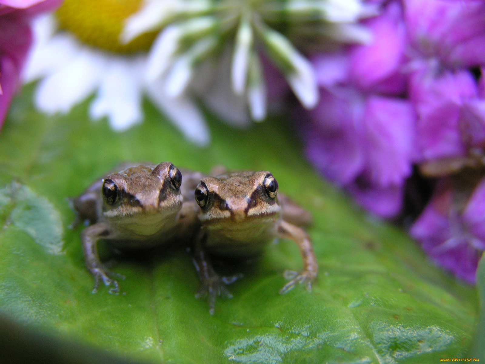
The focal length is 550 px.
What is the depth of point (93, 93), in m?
0.075
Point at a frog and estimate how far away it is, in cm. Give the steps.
Pixel: (246, 228)
Endpoints: (198, 214), (312, 247)
Span in the image = sqrt((312 - 198)^2 + (247 - 214)^2) = 119 px
True span ≈ 1.3 cm
Depth = focal length * true span / span in the image = 550 * 1.3 / 119 = 6.0 cm
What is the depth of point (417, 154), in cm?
6.9
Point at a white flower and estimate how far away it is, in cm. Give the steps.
Pixel: (100, 79)
Endpoints: (30, 54), (208, 129)
Span in the image = sqrt((208 - 30)^2 + (129 - 54)^2) = 193 px
True span ≈ 2.6 cm
Depth = focal length * true span / span in the image = 550 * 2.6 / 193 = 7.4 cm
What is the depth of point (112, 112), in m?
0.075
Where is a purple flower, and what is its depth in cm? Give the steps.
Pixel: (363, 145)
Endpoints: (324, 88), (399, 208)
Span in the image = sqrt((399 - 324)^2 + (208 - 88)^2) = 142 px
True span ≈ 1.9 cm
Depth = focal length * true span / span in the image = 550 * 1.9 / 142 = 7.4 cm
